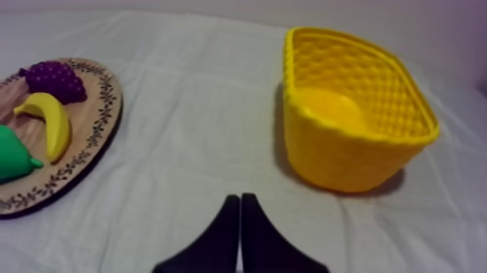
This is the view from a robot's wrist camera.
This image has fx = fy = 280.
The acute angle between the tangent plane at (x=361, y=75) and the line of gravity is 12 degrees.
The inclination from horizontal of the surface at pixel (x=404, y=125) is 77 degrees.
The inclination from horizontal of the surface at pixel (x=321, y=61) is 83 degrees.
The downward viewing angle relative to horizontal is 47 degrees.
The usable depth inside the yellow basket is 0.101 metres.
